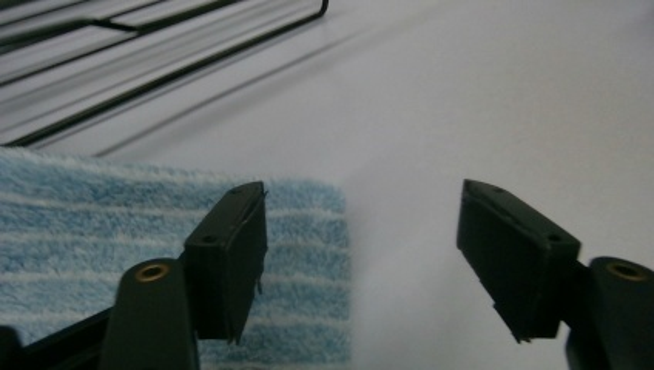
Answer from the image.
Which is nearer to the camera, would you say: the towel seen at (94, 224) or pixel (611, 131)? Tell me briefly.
The towel seen at (94, 224).
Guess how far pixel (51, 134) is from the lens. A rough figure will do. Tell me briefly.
It's roughly 165 millimeters from the lens.
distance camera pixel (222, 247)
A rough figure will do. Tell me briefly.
It's roughly 64 millimeters from the lens.
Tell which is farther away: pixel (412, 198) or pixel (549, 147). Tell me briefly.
It would be pixel (549, 147).
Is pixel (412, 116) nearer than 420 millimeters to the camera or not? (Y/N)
Y.
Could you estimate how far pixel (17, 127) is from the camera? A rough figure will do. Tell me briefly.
Pixel (17, 127) sits about 165 millimeters away.
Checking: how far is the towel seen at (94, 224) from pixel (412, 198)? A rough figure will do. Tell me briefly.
Approximately 134 millimeters.
